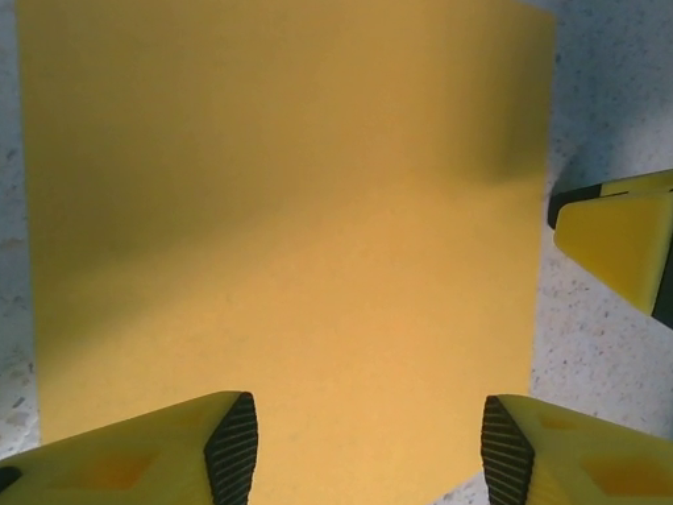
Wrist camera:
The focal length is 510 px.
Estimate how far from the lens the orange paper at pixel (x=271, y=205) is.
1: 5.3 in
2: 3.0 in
1
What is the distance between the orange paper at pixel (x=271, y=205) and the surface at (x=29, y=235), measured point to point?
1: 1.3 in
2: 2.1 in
2
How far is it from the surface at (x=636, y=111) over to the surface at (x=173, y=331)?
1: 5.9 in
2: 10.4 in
2
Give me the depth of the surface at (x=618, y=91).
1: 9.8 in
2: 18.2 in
1
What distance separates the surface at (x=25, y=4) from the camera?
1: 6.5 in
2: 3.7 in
2
